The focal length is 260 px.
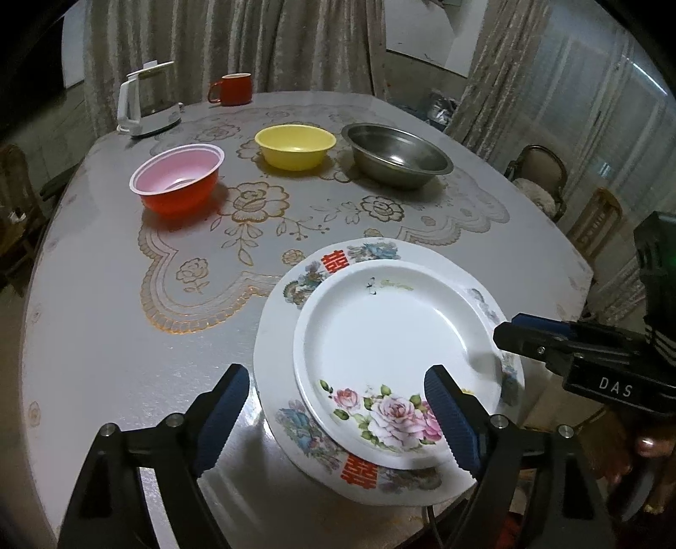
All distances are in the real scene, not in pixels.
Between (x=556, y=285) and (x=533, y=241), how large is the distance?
0.100 metres

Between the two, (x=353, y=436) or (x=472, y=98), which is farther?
(x=472, y=98)

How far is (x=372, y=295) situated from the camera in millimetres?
205

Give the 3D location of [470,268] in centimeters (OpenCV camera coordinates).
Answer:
(16.0, -3.1, 28.0)

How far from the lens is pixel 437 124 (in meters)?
2.113

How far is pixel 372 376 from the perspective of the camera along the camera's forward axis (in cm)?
17.1

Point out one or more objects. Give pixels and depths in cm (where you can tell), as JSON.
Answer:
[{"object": "yellow bowl", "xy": [296, 146]}, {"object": "steel bowl", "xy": [397, 154], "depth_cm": 40.0}, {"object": "lace floral mat", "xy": [262, 211]}, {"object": "desk", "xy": [106, 338]}, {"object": "larger red-character plate", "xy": [287, 287], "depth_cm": 17.4}, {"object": "red mug", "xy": [233, 89], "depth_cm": 47.2}]

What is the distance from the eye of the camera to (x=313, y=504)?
129 mm

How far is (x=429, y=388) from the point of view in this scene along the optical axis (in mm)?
109

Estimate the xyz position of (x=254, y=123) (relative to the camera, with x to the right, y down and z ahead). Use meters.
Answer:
(-0.169, -0.358, 0.437)

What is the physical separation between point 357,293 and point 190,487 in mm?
171

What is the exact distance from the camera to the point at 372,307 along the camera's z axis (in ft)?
0.658

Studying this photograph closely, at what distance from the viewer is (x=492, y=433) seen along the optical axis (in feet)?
0.213

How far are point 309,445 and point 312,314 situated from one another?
0.082 metres

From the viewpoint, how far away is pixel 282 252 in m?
0.243

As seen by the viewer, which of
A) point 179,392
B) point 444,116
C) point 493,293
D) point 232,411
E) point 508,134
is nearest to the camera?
point 232,411
